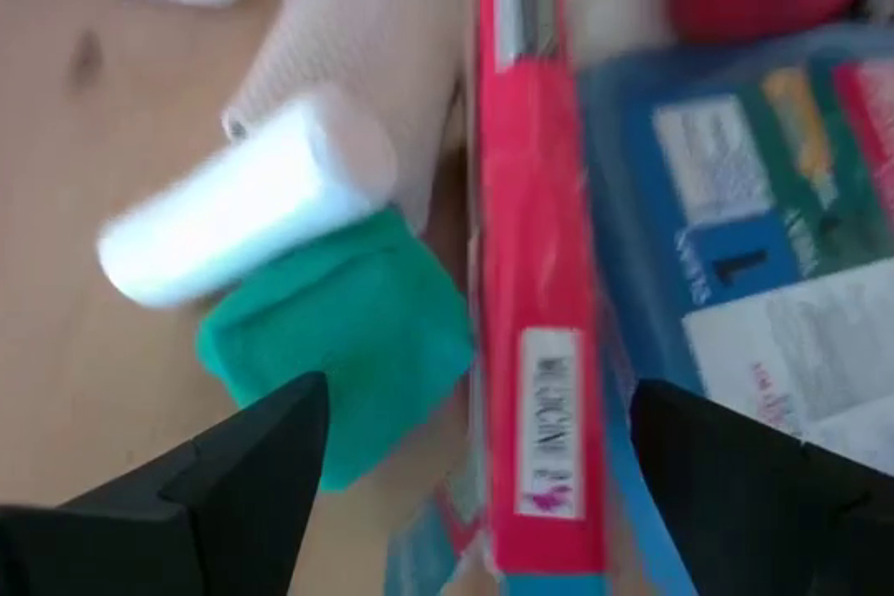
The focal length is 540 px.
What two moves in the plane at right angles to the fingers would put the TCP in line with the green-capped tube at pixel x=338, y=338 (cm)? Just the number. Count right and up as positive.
-3.0, +1.0

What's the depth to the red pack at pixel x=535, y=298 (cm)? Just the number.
9.4

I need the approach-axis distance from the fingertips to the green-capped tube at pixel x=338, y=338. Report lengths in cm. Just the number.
0.7

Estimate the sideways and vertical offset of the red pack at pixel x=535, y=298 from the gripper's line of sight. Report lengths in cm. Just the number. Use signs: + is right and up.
+0.8, +2.4

